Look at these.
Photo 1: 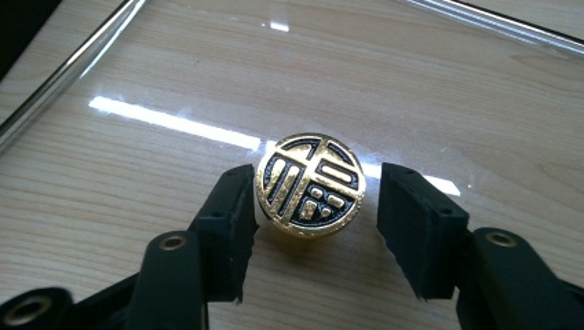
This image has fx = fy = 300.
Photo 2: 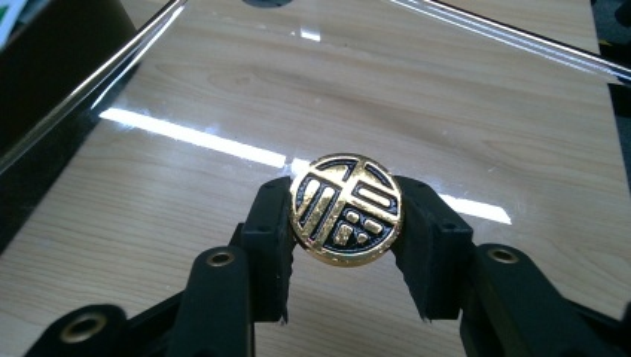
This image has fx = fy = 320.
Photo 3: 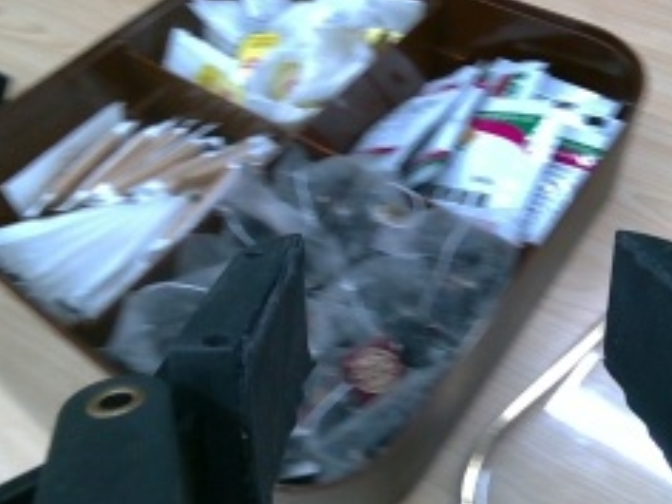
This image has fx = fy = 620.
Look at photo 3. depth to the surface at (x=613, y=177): 28.4 cm
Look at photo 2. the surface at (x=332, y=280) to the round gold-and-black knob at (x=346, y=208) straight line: 8.2 cm
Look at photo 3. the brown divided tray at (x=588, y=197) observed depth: 25.0 cm
